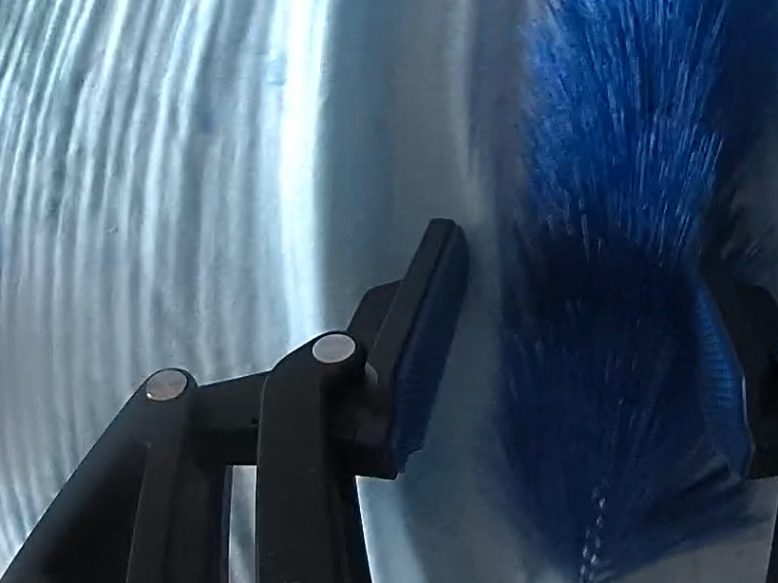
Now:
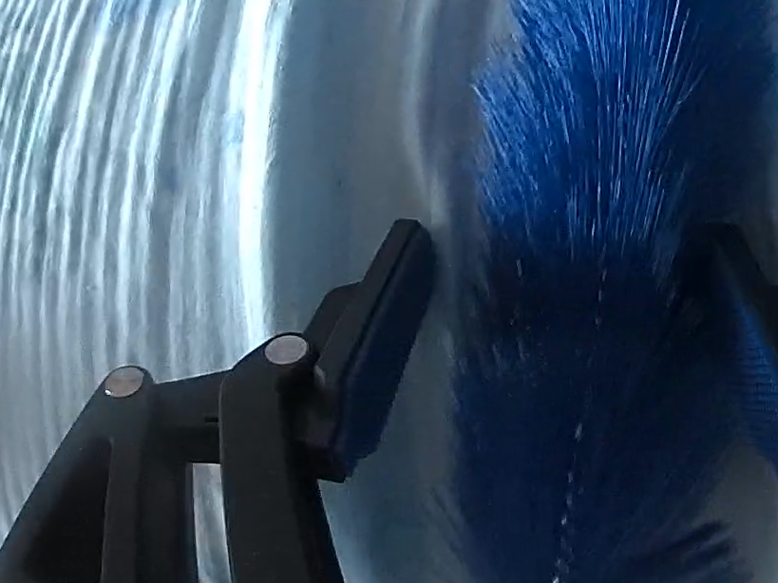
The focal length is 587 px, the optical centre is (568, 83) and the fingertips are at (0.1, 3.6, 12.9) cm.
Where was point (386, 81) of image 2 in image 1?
[431, 33]
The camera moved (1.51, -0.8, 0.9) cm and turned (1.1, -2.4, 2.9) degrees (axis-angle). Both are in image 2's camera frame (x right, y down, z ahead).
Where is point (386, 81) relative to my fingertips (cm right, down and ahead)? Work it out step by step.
Same point in image 1: (431, 33)
Lens distortion: small
Corrected for the turn = (431, 33) rotated by (-1.1, 2.4, -2.9) degrees = (455, 51)
Parallax in x = 455 - 386 = 69 px
Pixels from centre = 455 - 568 = -113 px
Depth = (focal length * move right - pixels from centre * move ahead) / parallax = (587 * 1.51 - (-113) * 0.9) / 69 = (886.37 - (-101.7)) / 69 = 988.07 / 69 = 14.3 cm
Right of the camera ≈ -4.6 cm
Down from the camera ≈ -0.1 cm
Offset = (right, down, depth) - fingertips = (-4.6, -0.1, 14.3) - (0.1, 3.6, 12.9) = (-4.7, -3.7, 1.4) cm
Is that point where the fingertips would close? no
